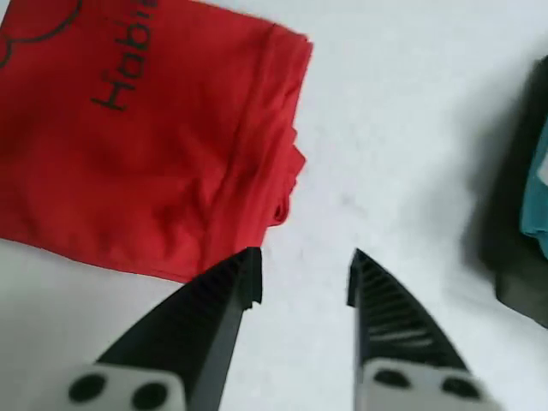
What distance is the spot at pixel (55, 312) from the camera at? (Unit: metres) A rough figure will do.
0.22 metres
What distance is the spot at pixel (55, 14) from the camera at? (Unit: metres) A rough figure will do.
0.21 metres
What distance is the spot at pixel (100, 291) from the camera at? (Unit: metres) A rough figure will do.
0.22 metres
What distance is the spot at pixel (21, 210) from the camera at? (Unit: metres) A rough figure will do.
0.20 metres
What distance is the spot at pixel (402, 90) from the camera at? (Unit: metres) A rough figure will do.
0.23 metres
